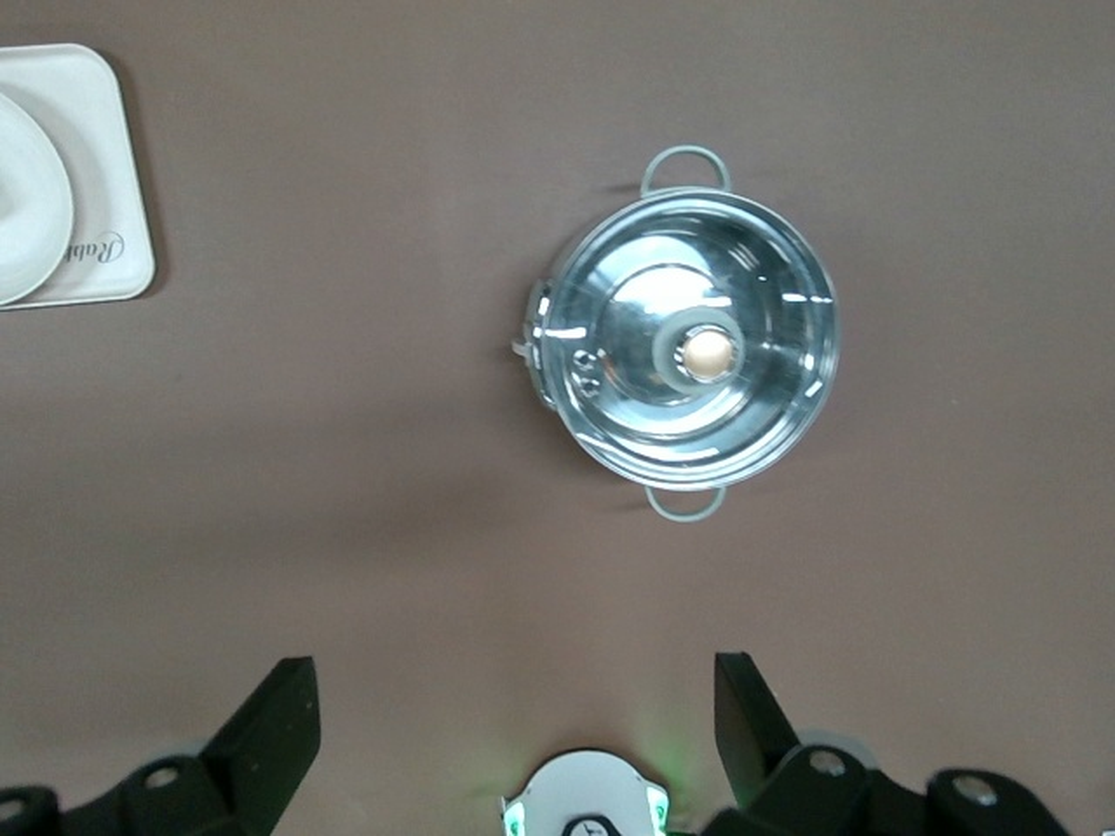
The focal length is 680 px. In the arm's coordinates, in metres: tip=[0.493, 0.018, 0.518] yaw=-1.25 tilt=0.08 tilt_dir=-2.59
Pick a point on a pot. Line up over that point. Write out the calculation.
Pot: at (680, 343)
Spot straight below the gripper: (536, 381)
Error right in the picture ≈ 0.111 m
Error up in the picture ≈ 0.048 m
Picture right, in the arm's axes = (cos(yaw), sin(yaw)) = (cos(-1.25), sin(-1.25)) = (0.315, -0.949)
Picture up, in the arm's axes = (-sin(yaw), cos(yaw)) = (0.949, 0.315)
Move = error right × picture right + error up × picture up = 0.111 × (0.315, -0.949) + 0.048 × (0.949, 0.315) = (0.081, -0.090) m
Target = tip + move = (0.493, 0.018) + (0.081, -0.090) = (0.574, -0.072) m
Length of the move = √(0.081² + (-0.090)²) = 0.121 m
Lined up before the move (within 0.02 m)? 0.121 ≥ 0.02, so no
